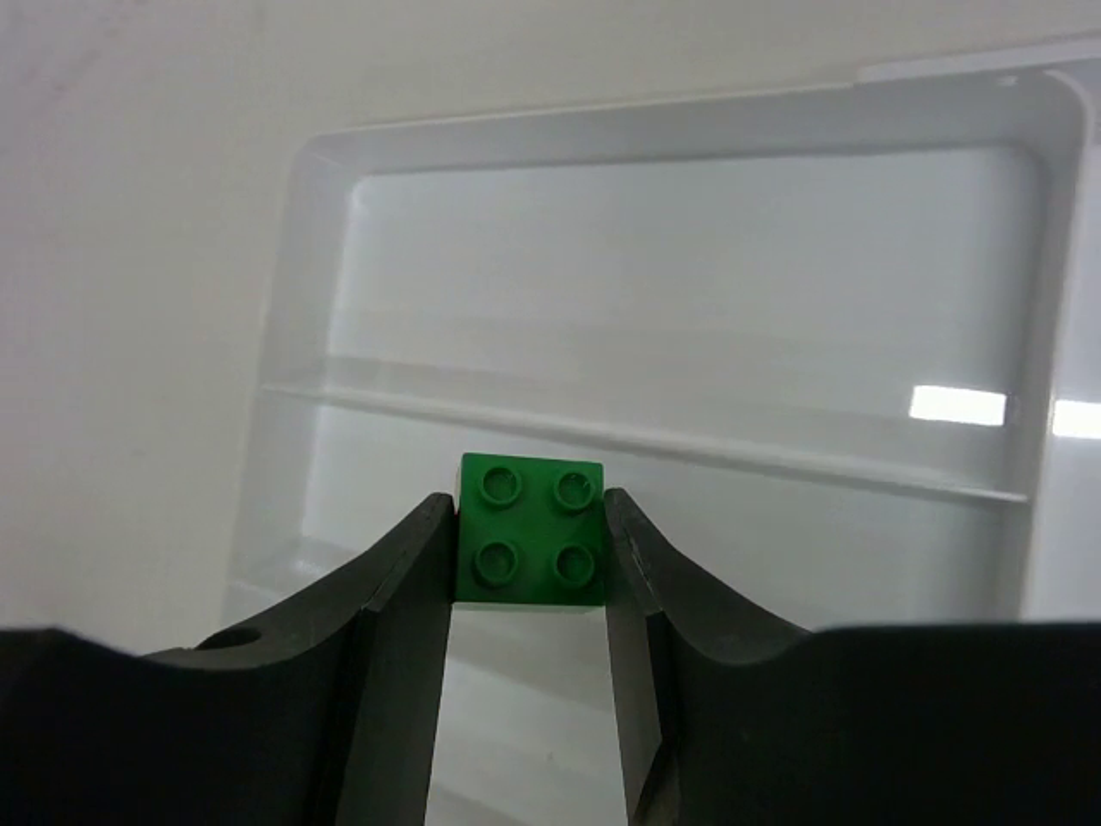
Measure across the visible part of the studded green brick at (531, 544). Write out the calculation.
Physical size ≈ 3.1 cm
Endpoints: (529, 603), (534, 459)
Apparent size = √((534 - 529)² + (603 - 459)²) = 144 px
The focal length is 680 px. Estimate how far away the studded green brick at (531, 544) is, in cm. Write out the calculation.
Depth = focal length · physical size / apparent size = 680 · 3.1 / 144 = 14.6 cm
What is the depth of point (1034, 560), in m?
0.174
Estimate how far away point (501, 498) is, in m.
0.147
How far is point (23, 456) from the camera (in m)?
0.401
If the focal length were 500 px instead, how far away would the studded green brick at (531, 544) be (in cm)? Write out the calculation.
Depth = focal length · physical size / apparent size = 500 · 3.1 / 144 = 10.8 cm
